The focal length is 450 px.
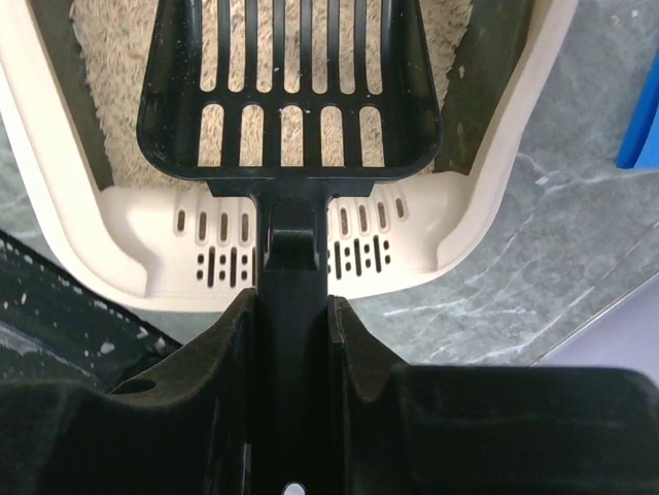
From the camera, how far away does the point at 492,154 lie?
25.3 cm

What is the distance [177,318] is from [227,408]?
298mm

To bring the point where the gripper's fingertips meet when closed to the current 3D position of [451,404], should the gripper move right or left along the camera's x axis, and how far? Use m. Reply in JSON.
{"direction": "right", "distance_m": 0.019}

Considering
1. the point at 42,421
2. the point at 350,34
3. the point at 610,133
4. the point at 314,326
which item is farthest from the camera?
the point at 610,133

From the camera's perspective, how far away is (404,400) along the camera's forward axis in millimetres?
38

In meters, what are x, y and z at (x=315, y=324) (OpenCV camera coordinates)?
(-0.004, 0.022, 0.126)

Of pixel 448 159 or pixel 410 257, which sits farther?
pixel 448 159

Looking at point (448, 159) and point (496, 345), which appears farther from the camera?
point (496, 345)

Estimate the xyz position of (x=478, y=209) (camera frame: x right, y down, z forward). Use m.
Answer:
(0.090, -0.023, 0.272)

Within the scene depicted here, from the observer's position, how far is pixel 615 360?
50.5cm

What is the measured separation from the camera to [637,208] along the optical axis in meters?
0.43

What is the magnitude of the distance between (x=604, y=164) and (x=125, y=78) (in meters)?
0.39

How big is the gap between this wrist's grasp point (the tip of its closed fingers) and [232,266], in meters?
0.13

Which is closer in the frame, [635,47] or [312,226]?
[312,226]

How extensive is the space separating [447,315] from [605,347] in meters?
0.22

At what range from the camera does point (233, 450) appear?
91mm

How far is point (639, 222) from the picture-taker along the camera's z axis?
435 mm

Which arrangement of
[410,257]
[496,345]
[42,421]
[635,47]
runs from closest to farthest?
[42,421]
[410,257]
[635,47]
[496,345]

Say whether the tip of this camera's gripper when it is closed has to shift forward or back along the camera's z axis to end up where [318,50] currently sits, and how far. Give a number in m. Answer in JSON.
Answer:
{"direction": "forward", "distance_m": 0.026}

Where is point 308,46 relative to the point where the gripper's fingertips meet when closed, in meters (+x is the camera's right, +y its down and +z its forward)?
(0.002, -0.097, 0.026)

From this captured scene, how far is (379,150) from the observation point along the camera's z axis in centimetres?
17.1

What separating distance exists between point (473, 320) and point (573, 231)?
124 millimetres

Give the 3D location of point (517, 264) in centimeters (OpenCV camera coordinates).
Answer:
(17.6, 1.6, 42.4)

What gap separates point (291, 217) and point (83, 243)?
150 millimetres

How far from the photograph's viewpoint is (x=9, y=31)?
6.54 inches

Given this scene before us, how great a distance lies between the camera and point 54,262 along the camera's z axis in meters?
0.32

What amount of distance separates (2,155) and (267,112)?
21.2cm
